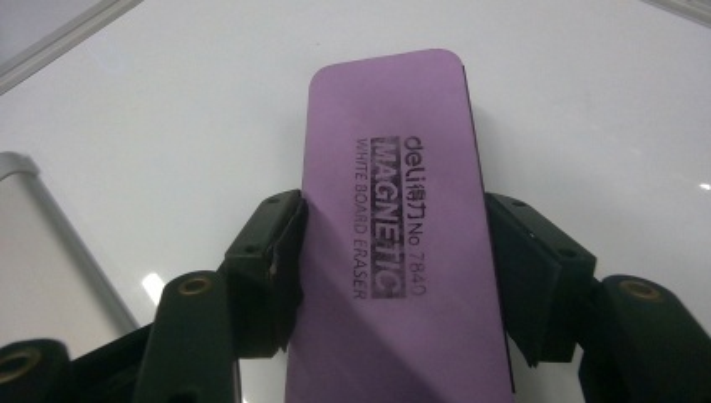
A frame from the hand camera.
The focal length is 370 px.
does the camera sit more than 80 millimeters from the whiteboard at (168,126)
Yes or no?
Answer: Yes.
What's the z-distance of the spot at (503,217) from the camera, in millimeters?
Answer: About 82 millimeters.
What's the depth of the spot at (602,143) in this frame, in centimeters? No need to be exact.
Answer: That's 13 centimeters.
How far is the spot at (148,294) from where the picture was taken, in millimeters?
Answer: The spot at (148,294) sits about 131 millimeters away.
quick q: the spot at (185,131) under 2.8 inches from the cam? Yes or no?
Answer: No.
